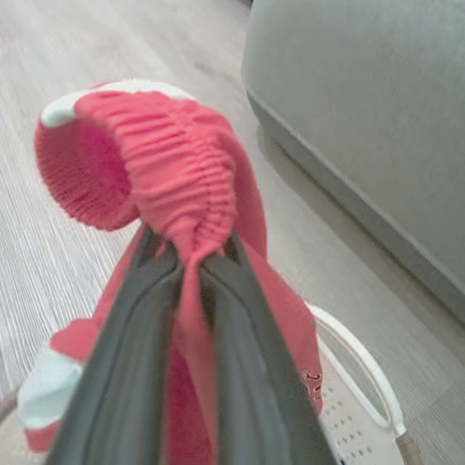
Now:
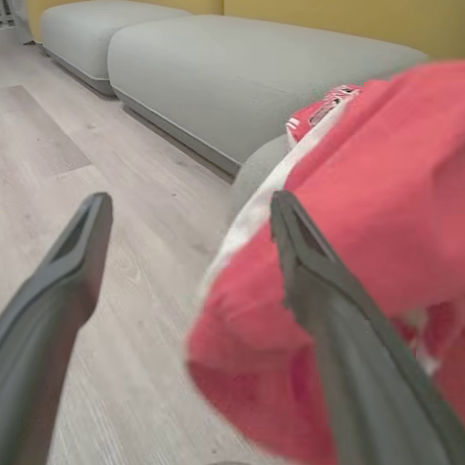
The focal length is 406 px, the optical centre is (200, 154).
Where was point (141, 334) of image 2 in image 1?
hidden
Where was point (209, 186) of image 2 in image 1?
[216, 2]
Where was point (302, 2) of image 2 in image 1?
out of view
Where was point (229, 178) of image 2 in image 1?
out of view
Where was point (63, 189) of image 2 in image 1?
out of view
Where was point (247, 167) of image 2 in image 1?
out of view
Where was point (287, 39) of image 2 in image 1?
out of view
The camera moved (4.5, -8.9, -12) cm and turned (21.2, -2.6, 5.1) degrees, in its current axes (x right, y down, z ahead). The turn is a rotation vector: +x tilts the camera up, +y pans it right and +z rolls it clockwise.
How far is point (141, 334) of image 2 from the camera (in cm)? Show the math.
In image 1: hidden, so can't triangulate
Depth by eye ≈ 75.0 cm
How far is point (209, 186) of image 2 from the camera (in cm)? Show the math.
In image 1: (216, 2)
Lens distortion: small
Without the rotation = (216, 2) rotated by (-21.2, 2.6, -5.1) degrees = (227, 157)
Disparity in y = 157 - 186 = -29 px
Pixels from centre = 157 - 154 = 3 px
Depth = (focal length * move down - pixels from centre * move ahead) / disparity = (406 * (-8.9) - 3 * (-12)) / (-29) = (-3613.4 - (-36)) / (-29) = -3577.4 / (-29) = 123.4 cm
